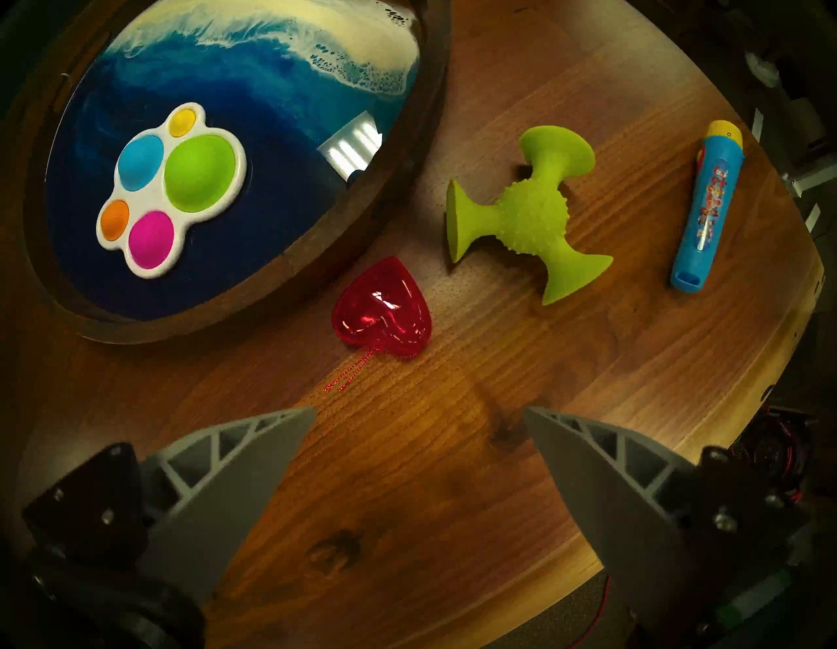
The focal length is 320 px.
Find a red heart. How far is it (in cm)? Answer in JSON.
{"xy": [382, 314], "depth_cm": 19.9}
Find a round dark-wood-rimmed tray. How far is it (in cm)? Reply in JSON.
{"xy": [344, 231], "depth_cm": 17.3}
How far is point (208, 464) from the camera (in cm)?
7.4
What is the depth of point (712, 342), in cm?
21.9
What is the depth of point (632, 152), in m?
0.223
